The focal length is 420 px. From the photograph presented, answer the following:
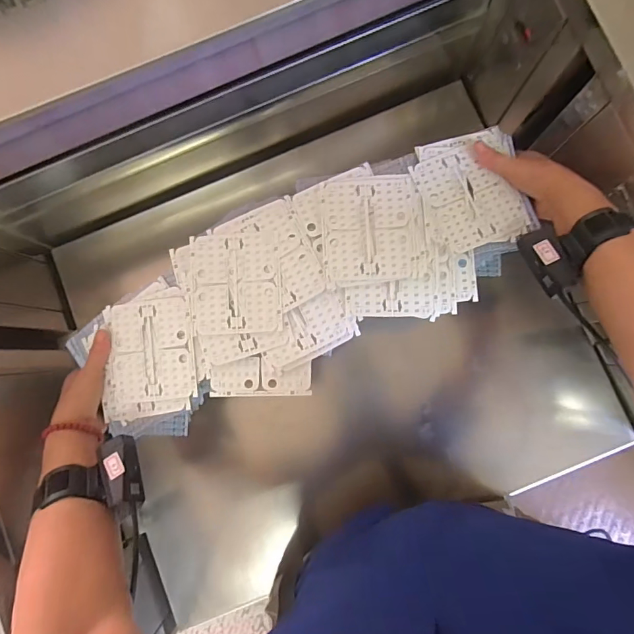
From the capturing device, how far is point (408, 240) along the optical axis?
480 millimetres

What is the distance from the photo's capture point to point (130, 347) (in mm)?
499

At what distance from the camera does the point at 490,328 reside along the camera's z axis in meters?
0.770

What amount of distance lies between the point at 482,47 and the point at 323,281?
0.404 meters

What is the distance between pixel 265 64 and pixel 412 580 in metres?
0.513

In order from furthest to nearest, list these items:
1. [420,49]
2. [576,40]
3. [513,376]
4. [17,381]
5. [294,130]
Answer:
1. [513,376]
2. [294,130]
3. [420,49]
4. [17,381]
5. [576,40]

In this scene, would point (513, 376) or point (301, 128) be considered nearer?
point (301, 128)

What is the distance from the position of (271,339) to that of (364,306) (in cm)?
11.2

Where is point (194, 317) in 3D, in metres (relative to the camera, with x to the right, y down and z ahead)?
(-0.142, 0.000, 0.487)

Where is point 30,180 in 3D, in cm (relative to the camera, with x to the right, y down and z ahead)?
(-35.5, -16.9, 52.1)

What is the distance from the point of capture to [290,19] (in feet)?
1.450

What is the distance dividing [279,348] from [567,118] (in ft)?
1.521

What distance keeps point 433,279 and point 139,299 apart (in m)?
0.348

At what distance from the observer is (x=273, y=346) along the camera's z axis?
47.6cm

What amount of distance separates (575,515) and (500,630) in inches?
53.26

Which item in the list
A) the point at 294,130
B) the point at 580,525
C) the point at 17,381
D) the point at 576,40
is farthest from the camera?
the point at 580,525

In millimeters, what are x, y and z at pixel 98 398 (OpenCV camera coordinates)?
(-256, 96, 494)

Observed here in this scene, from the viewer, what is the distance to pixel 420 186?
48.5 centimetres

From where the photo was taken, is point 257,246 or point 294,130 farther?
point 294,130

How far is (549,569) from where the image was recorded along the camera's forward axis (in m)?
0.241

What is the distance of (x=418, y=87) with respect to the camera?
0.671 m

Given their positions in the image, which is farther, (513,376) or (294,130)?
(513,376)

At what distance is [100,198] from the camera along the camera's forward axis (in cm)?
61.8
